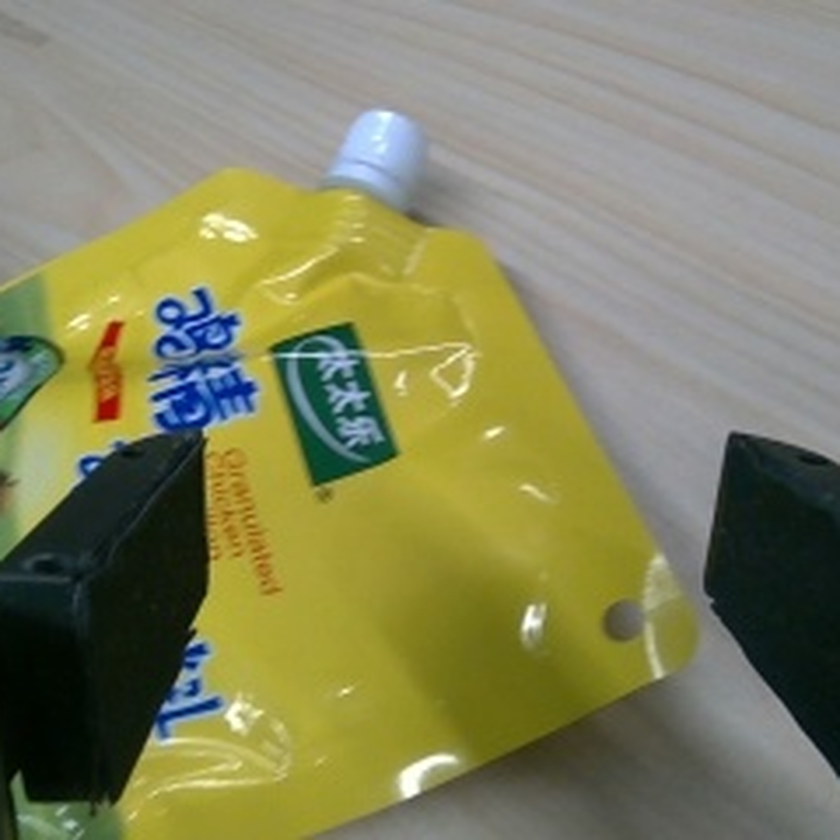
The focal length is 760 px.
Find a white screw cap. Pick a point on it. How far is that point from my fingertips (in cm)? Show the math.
Where the fingertips would meet: pixel (443, 478), depth ≈ 11.2 cm
White screw cap: pixel (376, 166), depth ≈ 18.9 cm
Forward = object depth − fingertip depth = 18.9 − 11.2 = 7.7 cm
Right of the fingertips ≈ -1.1 cm
Down from the fingertips ≈ -7.2 cm
Straight-line distance = √(forward² + right² + down²) = √(7.7² + (-1.1)² + (-7.2)²) = 10.6 cm
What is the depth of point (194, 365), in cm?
16.6
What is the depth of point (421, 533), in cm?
14.7
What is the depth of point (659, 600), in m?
0.14
